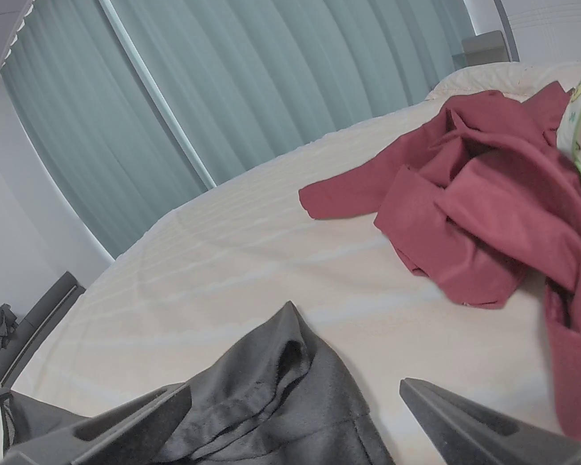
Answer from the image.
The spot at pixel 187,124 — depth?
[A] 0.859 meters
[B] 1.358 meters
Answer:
[B] 1.358 meters
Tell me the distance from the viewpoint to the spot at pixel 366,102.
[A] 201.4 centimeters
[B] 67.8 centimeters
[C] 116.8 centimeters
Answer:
[C] 116.8 centimeters
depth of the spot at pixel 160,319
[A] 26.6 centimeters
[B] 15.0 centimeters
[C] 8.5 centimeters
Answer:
[A] 26.6 centimeters
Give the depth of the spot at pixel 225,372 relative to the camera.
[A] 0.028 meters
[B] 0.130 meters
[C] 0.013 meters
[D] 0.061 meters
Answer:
[B] 0.130 meters
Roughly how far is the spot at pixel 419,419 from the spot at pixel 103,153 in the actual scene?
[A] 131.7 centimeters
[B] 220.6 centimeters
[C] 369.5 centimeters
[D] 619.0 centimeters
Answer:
[B] 220.6 centimeters
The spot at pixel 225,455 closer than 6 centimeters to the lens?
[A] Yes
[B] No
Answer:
[B] No
